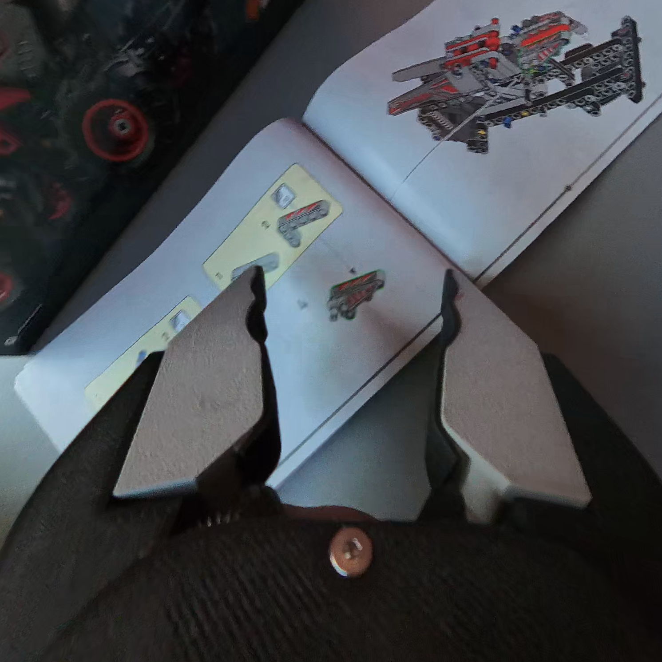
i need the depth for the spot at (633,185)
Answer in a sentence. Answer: The spot at (633,185) is at a depth of 15.6 centimetres.
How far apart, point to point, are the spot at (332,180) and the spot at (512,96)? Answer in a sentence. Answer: The distance separating the spot at (332,180) and the spot at (512,96) is roughly 10.3 centimetres.
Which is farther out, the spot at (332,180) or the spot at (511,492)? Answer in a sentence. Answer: Given the spot at (332,180) and the spot at (511,492), the farther one from the lens is the spot at (332,180).
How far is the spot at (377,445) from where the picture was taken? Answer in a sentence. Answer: The camera sees the spot at (377,445) at a depth of 16.6 centimetres.
